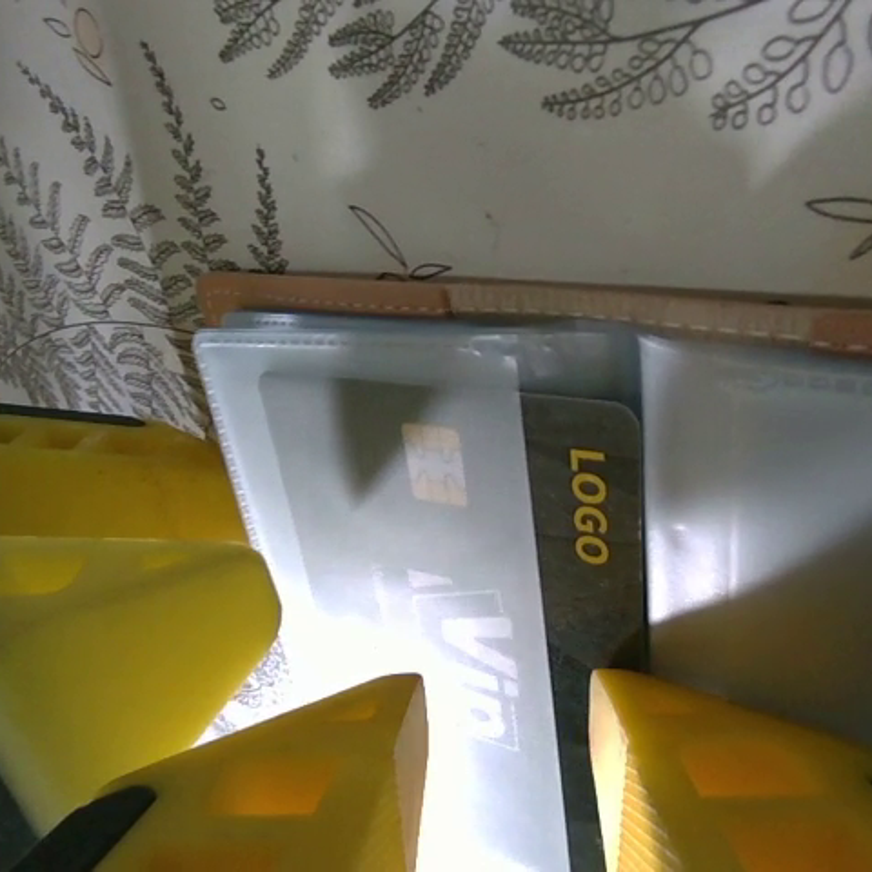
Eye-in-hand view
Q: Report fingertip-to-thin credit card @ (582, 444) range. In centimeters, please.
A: Roughly 3.9 centimeters
